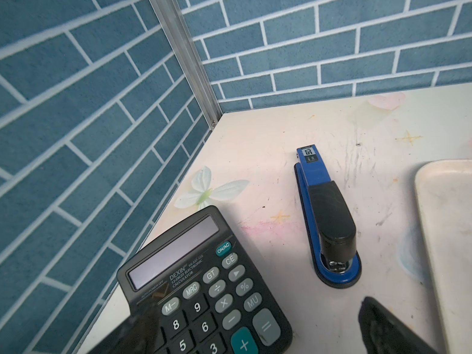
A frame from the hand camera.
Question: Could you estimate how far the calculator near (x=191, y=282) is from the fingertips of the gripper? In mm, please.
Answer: 126

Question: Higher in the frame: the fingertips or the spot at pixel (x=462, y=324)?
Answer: the fingertips

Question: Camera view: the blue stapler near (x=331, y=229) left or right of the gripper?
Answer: right

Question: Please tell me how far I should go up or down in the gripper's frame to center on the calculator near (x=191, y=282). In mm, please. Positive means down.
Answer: 77

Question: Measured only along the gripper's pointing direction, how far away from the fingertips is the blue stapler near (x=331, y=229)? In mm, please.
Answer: 63

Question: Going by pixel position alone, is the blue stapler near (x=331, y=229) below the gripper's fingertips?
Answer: no

